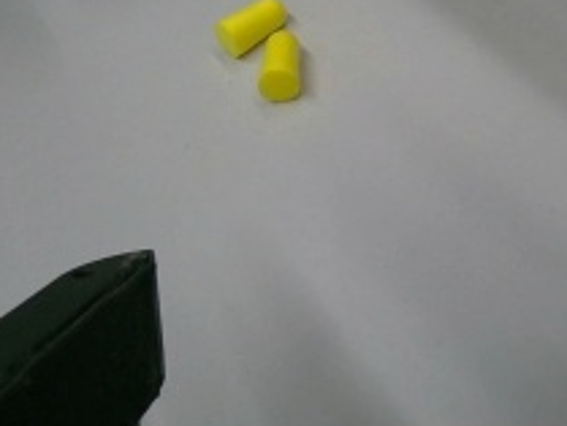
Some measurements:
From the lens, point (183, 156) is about 19 cm away.
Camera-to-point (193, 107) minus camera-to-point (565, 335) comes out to 8 cm.
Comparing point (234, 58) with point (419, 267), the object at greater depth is point (234, 58).
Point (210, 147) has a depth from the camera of 19 cm.
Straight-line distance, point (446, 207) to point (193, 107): 9 cm.
